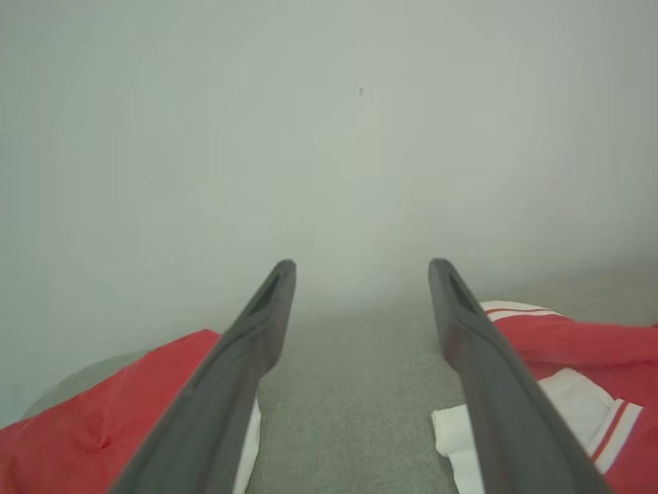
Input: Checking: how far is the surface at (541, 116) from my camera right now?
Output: approx. 46.0 cm
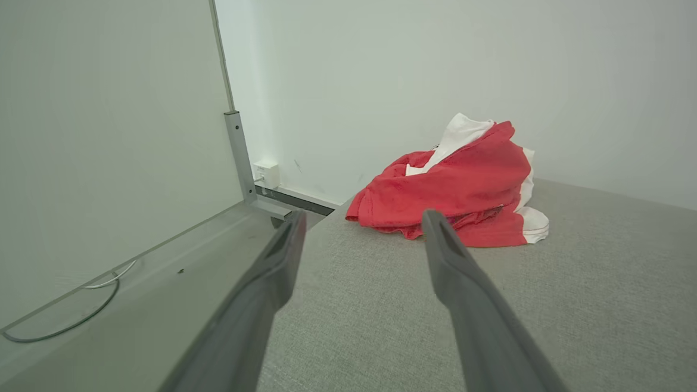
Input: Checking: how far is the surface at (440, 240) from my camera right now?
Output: approx. 9.0 cm
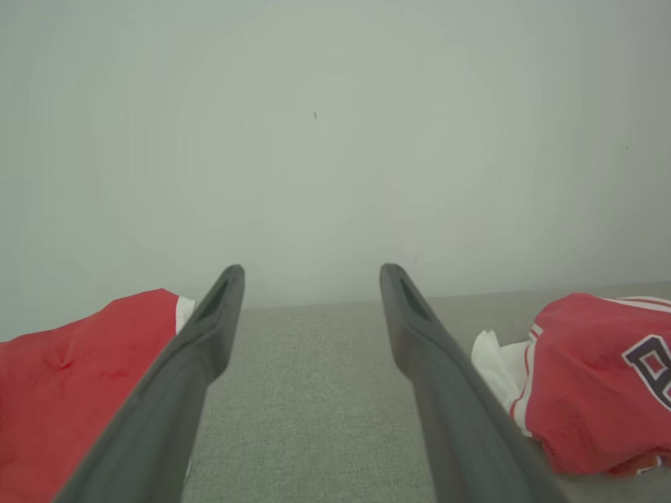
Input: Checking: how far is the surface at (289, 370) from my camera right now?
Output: approx. 31.1 cm
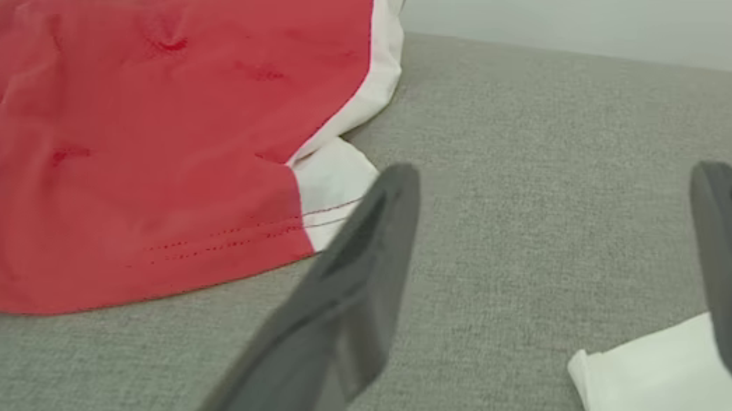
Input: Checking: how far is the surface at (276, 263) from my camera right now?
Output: approx. 26.7 cm
